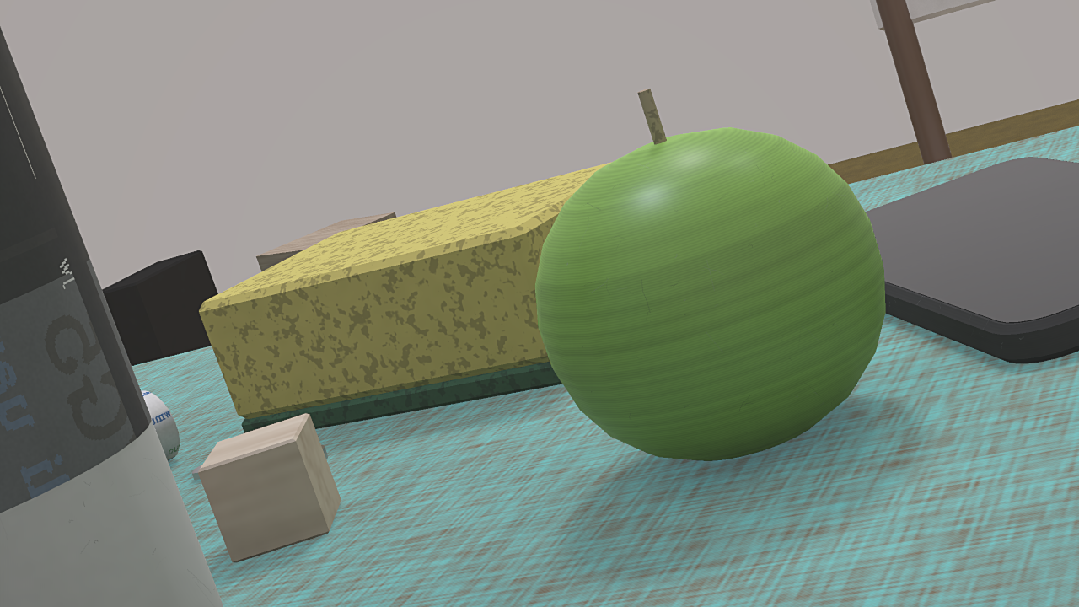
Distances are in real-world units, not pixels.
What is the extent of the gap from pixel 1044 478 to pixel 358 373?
230mm

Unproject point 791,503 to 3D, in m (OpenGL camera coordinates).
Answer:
(0.043, -0.034, -0.311)

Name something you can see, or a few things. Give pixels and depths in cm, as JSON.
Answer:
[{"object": "block", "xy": [271, 488], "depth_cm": 38.5}]

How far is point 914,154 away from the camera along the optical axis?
15.685 feet

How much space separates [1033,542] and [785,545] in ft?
0.146

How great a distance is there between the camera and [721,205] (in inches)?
12.50

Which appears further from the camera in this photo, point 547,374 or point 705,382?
point 547,374

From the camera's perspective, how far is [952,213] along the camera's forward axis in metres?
0.450

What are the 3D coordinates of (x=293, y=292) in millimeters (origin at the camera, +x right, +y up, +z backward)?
(-64, 3, -478)

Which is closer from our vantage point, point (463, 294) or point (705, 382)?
point (705, 382)

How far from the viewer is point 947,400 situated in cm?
33.7

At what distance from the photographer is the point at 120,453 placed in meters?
0.335

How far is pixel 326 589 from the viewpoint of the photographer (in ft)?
1.149

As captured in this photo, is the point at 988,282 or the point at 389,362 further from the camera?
the point at 389,362

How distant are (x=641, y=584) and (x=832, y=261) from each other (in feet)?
0.221

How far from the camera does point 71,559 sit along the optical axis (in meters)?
0.323

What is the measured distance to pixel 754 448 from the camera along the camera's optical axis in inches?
13.15

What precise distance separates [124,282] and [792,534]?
9.503ft
